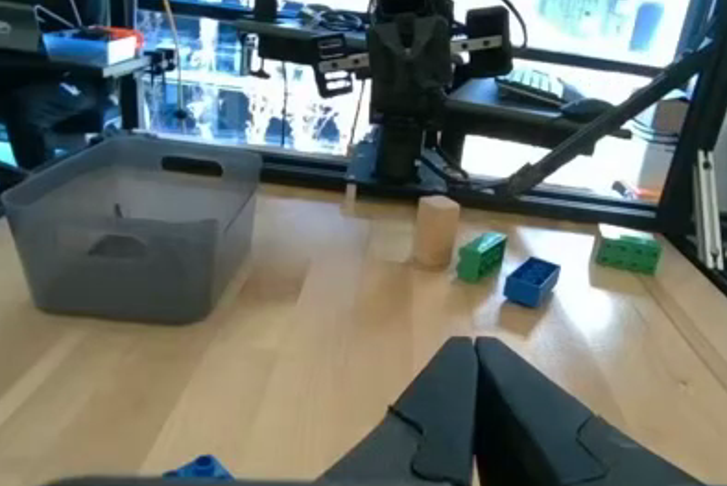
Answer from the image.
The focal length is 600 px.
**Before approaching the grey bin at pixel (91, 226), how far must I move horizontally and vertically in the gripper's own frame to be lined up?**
Left: 237mm and down: 62mm.

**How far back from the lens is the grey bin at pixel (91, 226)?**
408mm.

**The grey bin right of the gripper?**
No.

